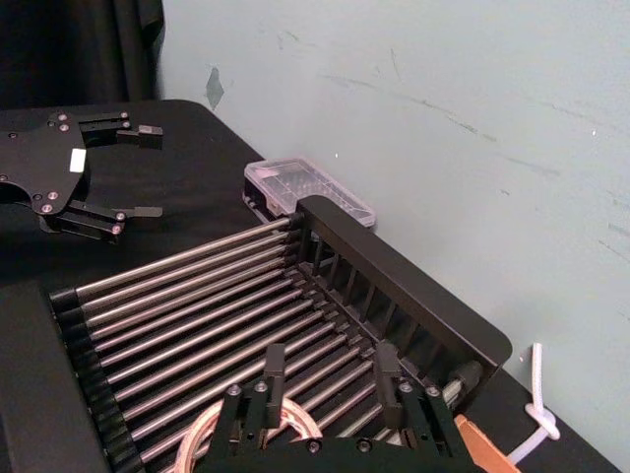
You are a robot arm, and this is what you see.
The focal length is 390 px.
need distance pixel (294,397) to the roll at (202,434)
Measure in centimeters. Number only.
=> 7.3
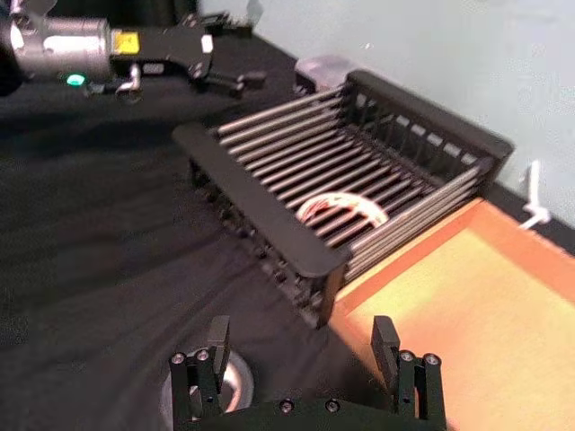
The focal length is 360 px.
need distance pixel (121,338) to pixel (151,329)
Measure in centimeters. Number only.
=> 2.3
